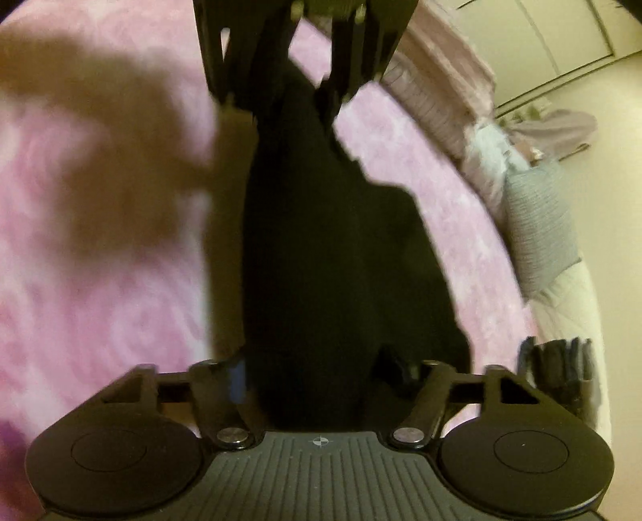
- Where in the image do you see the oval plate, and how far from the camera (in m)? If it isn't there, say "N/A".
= N/A
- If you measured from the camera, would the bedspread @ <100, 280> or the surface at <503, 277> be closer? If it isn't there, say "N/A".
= bedspread @ <100, 280>
